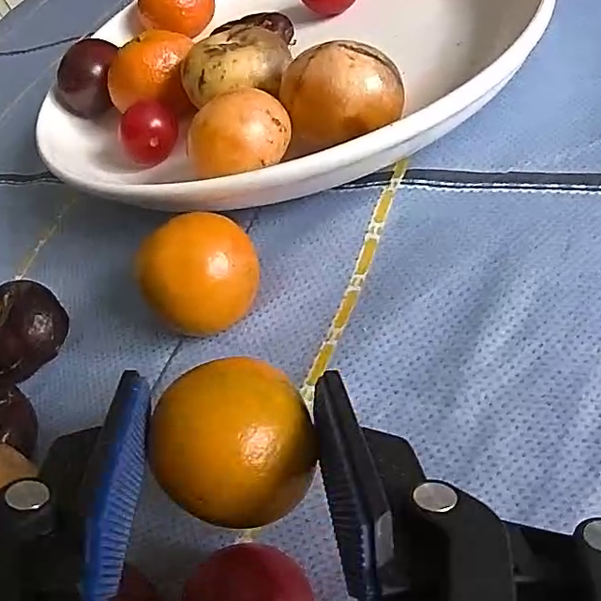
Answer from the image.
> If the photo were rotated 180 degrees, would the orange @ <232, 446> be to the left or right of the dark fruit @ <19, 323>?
Left
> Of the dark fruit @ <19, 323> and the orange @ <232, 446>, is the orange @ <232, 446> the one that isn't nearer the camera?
No
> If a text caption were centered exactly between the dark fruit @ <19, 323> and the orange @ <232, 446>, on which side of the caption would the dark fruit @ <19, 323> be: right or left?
Left
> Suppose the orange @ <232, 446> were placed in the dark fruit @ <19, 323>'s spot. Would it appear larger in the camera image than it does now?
No
